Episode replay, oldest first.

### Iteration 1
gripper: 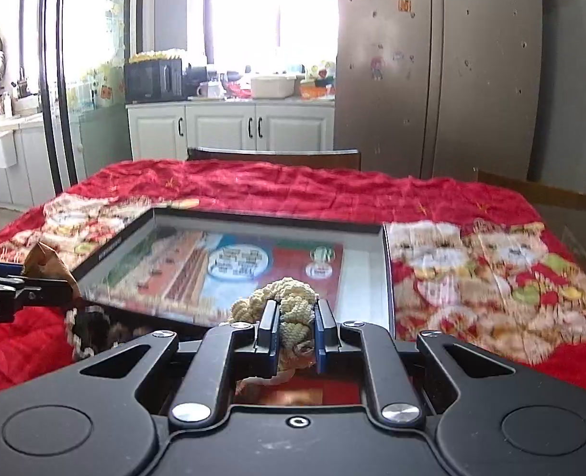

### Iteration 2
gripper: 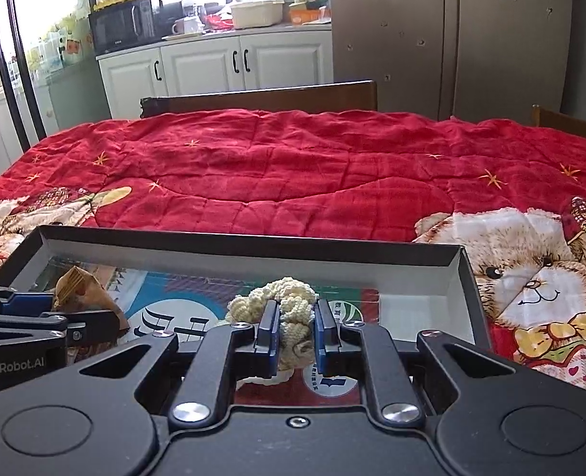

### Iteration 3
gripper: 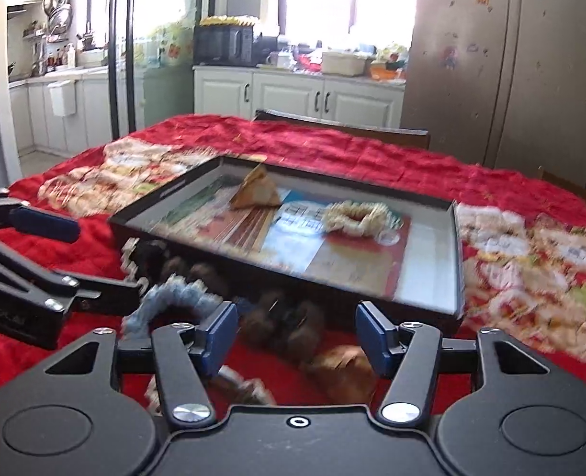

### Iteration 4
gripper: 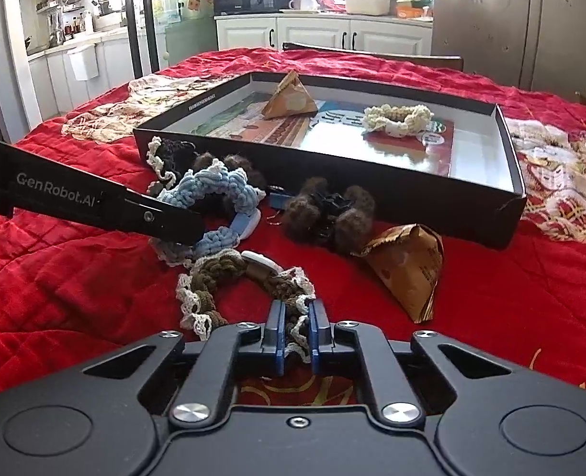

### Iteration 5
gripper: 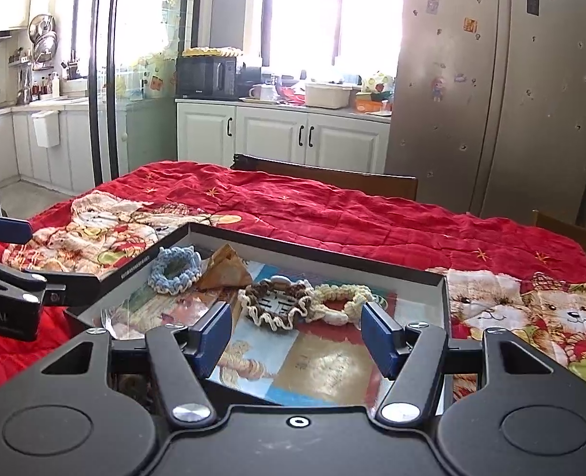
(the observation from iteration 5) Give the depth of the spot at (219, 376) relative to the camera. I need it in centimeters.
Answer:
I'd estimate 26.9 cm.
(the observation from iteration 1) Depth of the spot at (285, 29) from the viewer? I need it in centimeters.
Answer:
It's 206.1 cm away.
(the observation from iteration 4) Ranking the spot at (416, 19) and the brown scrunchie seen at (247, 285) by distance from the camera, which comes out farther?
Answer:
That would be the spot at (416, 19).
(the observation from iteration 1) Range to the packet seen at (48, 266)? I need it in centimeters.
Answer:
Looks like 20.8 cm.
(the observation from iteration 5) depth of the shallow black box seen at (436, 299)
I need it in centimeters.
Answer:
Roughly 35.7 cm.
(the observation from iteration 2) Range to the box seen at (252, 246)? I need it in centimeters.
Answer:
It's 21.7 cm away.
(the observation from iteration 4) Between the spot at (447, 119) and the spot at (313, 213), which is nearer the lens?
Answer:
The spot at (313, 213).
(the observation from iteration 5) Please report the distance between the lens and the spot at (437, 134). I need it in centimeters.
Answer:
130.1 cm or so.
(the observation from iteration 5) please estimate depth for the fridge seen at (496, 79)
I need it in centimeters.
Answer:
It's 112.0 cm away.
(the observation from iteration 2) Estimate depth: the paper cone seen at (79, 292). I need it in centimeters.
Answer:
Roughly 17.9 cm.
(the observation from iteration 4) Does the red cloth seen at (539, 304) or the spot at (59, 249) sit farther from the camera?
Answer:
The spot at (59, 249) is the farther one.
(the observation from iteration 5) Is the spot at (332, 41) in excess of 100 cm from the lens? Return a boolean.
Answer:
True
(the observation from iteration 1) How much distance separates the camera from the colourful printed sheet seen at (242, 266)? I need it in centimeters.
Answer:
40.5 cm, roughly.
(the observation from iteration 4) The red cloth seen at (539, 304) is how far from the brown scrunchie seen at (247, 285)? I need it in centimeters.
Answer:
approx 16.9 cm
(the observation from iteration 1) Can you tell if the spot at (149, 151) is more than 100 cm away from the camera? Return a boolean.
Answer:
True
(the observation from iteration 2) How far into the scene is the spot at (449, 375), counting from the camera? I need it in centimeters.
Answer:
The spot at (449, 375) sits about 6.6 cm away.
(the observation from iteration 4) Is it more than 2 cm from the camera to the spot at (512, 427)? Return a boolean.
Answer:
True
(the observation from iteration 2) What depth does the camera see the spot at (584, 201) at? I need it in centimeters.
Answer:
It's 26.8 cm away.
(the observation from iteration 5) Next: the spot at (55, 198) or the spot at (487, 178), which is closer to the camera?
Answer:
The spot at (487, 178) is closer.
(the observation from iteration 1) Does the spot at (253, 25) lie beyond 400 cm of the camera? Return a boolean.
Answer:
False
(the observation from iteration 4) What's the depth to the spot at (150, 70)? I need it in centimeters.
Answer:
Maybe 180.9 cm.
